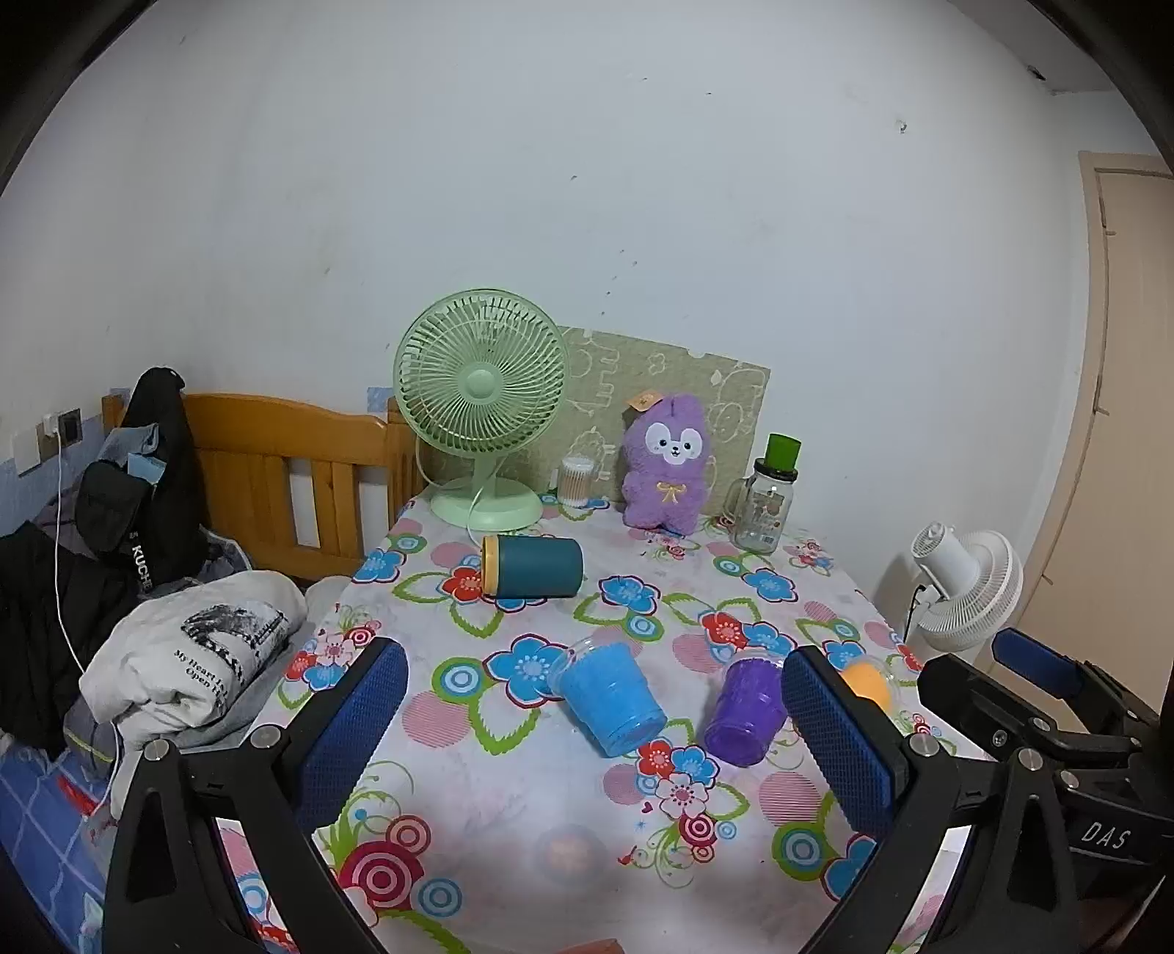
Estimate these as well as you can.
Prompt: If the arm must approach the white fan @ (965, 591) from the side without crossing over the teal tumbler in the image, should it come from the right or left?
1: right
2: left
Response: 1

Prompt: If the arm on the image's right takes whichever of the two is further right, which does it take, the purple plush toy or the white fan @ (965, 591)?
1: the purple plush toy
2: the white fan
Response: 2

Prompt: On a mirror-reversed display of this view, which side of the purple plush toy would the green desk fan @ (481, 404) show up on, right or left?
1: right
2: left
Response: 1

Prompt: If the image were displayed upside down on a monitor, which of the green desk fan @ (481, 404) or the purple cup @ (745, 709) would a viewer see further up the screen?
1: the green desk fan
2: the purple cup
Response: 2

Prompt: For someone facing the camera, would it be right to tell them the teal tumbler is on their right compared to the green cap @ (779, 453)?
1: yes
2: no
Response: 1

